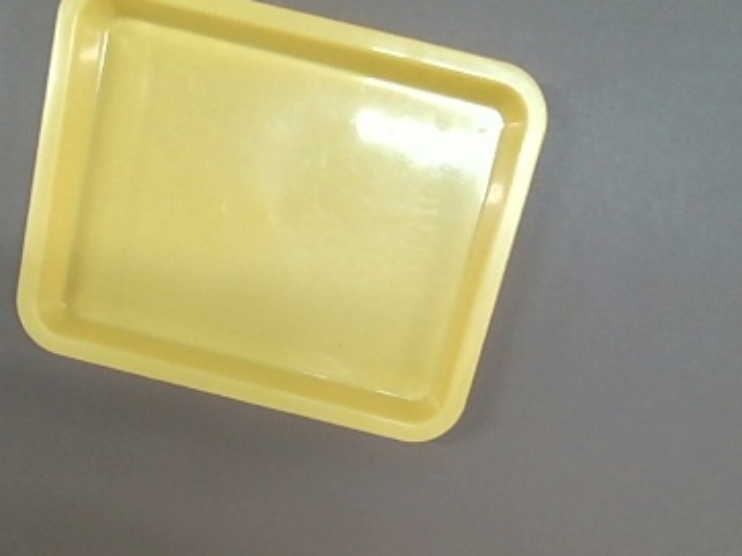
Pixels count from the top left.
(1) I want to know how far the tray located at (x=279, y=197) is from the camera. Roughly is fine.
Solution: I'd say 56 cm.
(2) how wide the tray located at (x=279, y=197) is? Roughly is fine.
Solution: Looks like 33 cm.
